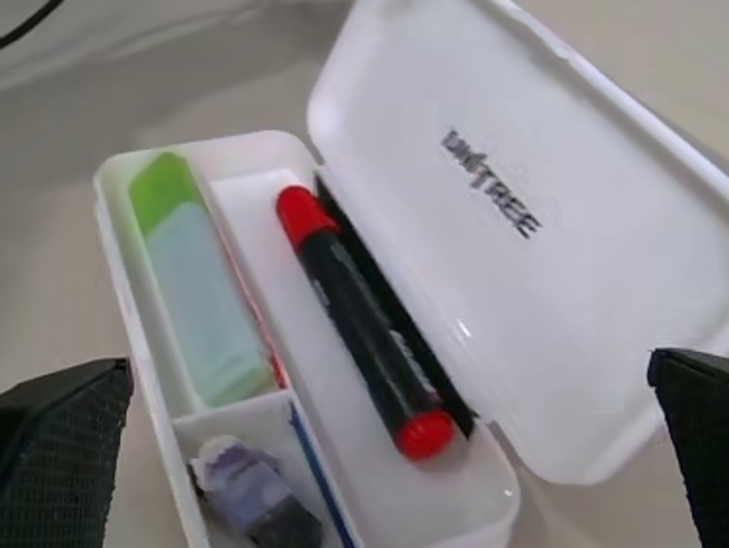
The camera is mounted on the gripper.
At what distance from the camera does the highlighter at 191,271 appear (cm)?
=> 26.4 cm
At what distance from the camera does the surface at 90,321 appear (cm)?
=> 26.3 cm
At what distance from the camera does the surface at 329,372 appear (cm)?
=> 25.2 cm
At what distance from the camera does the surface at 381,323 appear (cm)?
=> 24.0 cm
